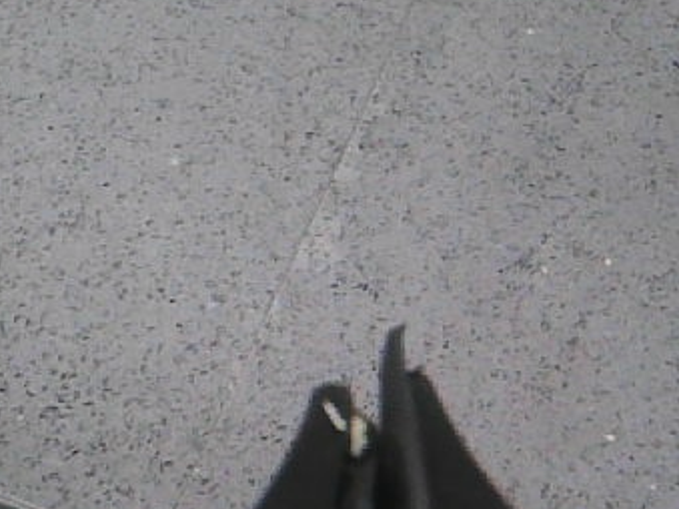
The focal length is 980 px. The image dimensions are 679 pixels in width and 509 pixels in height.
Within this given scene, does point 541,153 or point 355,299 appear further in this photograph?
point 541,153

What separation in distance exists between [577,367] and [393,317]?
2.69 inches

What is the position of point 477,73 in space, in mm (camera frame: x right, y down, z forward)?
(61, -80, 429)

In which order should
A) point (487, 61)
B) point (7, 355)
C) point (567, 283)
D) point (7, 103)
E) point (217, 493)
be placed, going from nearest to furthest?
point (217, 493) < point (7, 355) < point (567, 283) < point (7, 103) < point (487, 61)

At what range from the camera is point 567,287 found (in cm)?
37.5

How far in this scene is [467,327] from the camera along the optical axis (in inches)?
14.31

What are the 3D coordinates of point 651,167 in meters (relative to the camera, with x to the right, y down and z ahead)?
(0.130, -0.036, 0.407)

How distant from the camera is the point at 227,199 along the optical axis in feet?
1.27

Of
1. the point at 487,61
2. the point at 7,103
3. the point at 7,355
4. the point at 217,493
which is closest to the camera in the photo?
the point at 217,493

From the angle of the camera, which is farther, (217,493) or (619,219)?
(619,219)

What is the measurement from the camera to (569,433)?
1.130ft

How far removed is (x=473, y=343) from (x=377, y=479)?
0.883 feet

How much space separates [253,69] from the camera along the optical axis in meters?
0.42

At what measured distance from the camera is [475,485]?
0.293 feet

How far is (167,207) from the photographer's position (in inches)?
15.09

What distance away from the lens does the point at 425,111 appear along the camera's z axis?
0.42 m

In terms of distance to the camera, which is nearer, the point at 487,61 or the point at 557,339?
the point at 557,339

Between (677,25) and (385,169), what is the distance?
0.17 meters

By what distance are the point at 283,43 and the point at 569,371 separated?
0.19 meters

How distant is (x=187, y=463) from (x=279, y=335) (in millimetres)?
55

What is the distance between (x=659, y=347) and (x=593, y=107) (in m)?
0.11

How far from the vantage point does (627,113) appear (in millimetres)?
422

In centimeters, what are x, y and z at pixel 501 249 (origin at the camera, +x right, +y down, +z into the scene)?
(6.3, -0.2, 38.2)
